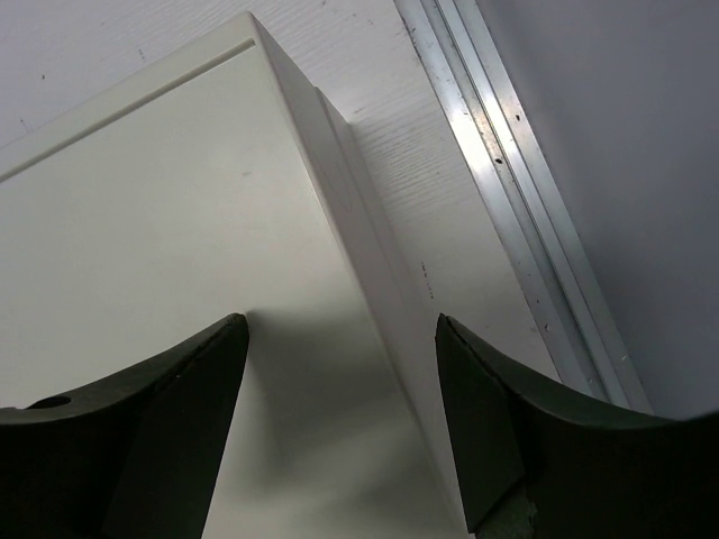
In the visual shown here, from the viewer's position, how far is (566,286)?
300 mm

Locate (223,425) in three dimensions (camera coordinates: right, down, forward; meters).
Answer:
(-0.039, 0.042, 0.124)

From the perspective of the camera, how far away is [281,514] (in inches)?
6.12

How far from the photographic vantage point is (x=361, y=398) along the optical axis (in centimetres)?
14.4

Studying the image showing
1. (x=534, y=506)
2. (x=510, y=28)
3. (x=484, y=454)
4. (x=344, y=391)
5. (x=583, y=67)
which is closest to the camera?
(x=534, y=506)

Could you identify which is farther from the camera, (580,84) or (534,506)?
(580,84)

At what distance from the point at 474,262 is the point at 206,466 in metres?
0.220

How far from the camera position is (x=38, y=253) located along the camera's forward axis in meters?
0.159

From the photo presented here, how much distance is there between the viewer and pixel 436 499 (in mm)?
145

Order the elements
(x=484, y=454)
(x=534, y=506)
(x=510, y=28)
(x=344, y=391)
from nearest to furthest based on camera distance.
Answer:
1. (x=534, y=506)
2. (x=484, y=454)
3. (x=344, y=391)
4. (x=510, y=28)

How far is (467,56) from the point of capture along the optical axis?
293 mm

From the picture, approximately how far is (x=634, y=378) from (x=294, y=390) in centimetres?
26.3

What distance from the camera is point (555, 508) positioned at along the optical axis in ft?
0.213

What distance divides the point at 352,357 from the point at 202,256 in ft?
0.198

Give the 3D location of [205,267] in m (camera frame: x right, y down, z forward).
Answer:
(-0.052, -0.003, 0.148)

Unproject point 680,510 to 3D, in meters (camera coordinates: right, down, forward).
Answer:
(0.031, 0.023, 0.042)

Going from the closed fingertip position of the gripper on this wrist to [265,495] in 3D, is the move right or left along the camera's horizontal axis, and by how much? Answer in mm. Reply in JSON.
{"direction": "left", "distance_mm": 27}

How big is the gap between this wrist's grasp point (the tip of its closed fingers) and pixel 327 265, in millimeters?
22

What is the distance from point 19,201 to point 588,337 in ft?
1.059

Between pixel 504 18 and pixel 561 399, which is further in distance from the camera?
pixel 504 18

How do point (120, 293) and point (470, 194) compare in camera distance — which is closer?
point (120, 293)

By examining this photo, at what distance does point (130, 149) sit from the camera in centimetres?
14.8

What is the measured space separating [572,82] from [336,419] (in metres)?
0.239

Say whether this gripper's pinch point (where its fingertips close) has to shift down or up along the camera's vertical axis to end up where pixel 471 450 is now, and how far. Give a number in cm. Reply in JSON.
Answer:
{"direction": "down", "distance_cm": 2.5}

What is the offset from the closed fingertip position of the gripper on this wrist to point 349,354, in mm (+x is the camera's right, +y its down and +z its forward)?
(3, 9, -7)

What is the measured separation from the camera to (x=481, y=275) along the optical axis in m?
0.290
